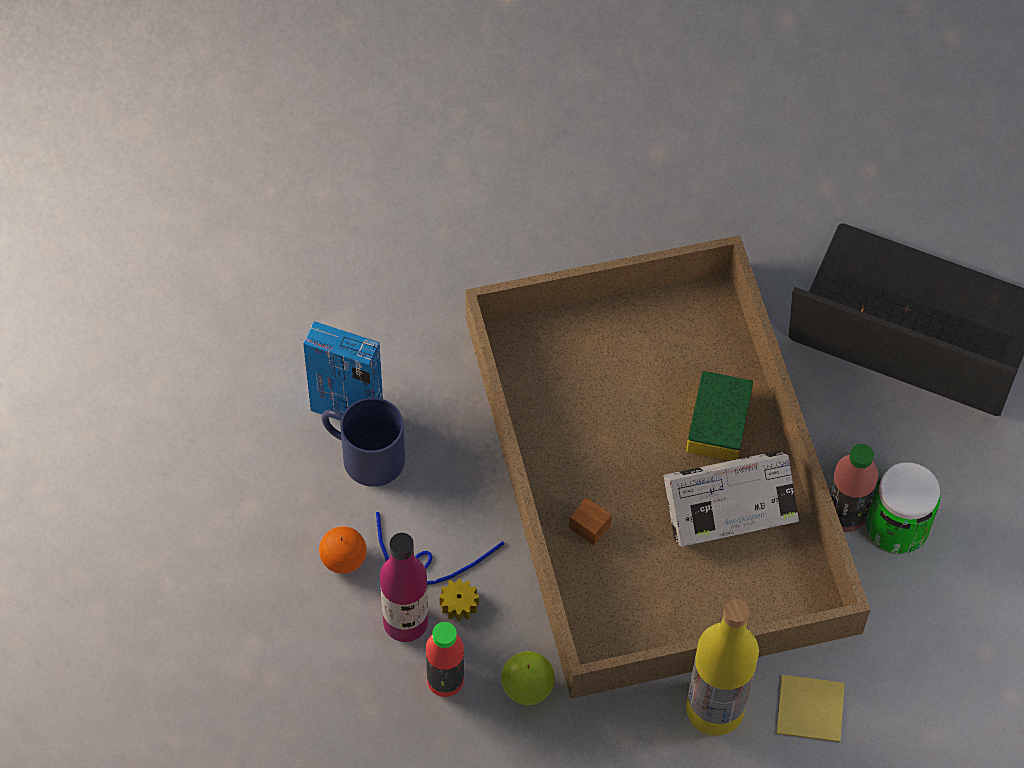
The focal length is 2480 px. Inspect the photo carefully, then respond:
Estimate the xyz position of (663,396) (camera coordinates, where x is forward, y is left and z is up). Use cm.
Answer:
(345.8, -21.2, -1.7)

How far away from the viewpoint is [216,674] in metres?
3.240

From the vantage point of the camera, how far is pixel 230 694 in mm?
3226

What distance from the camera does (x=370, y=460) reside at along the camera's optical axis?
10.888 feet

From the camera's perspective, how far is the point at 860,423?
3.445 m

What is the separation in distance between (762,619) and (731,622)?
333 mm

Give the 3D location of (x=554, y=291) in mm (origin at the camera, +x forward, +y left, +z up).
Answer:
(3494, -60, 131)

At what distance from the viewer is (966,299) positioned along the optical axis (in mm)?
3536

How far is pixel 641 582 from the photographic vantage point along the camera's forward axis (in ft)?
10.871

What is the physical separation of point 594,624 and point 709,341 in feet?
1.547

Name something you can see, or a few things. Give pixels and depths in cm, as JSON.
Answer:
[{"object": "gear", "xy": [459, 599], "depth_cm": 327.5}]

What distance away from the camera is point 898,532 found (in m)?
3.286

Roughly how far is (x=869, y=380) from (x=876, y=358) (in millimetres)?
56

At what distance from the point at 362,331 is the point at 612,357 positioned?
1.167 ft

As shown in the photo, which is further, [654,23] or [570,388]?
[654,23]

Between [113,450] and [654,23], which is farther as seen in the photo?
[654,23]

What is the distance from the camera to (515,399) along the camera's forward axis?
3.452 metres
